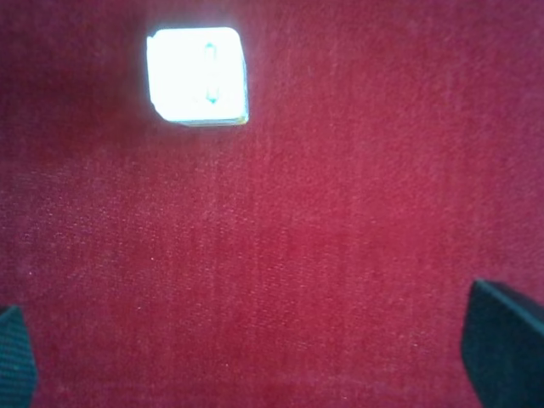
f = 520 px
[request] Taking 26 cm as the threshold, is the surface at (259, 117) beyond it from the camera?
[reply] Yes.
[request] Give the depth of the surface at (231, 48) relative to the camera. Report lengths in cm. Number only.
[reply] 24
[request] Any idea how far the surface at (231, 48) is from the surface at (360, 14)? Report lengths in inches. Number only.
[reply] 4
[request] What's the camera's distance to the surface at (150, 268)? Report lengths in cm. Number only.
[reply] 33
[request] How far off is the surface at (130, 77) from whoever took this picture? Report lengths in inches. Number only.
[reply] 13
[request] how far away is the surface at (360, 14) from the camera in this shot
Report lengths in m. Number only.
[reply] 0.32
